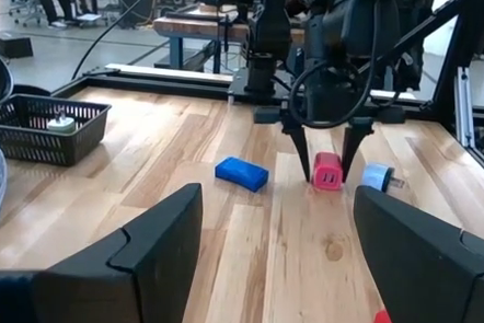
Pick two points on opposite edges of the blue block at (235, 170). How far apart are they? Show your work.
Real span ~ 6.6 cm
Edges: (218, 164), (266, 182)
Span in the image = sqrt((266 - 218)**2 + (182 - 164)**2) = 51 px
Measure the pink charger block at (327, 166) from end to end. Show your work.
Real span ~ 4.8 cm
Edges: (327, 152), (327, 189)
Span in the image = 189 - 152 = 37 px
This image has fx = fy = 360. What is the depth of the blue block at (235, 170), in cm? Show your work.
Distance = focal length * real span / span in the image = 360 * 6.6 / 51 = 46.6 cm
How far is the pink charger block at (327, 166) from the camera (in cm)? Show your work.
Distance = focal length * real span / span in the image = 360 * 4.8 / 37 = 46.7 cm
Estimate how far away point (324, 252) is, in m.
0.350
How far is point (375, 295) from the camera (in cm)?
30.6
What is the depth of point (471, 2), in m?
0.602
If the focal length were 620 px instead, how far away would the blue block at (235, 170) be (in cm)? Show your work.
Distance = focal length * real span / span in the image = 620 * 6.6 / 51 = 80.2 cm
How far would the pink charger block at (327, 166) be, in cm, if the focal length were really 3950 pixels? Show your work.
Distance = focal length * real span / span in the image = 3950 * 4.8 / 37 = 512.4 cm
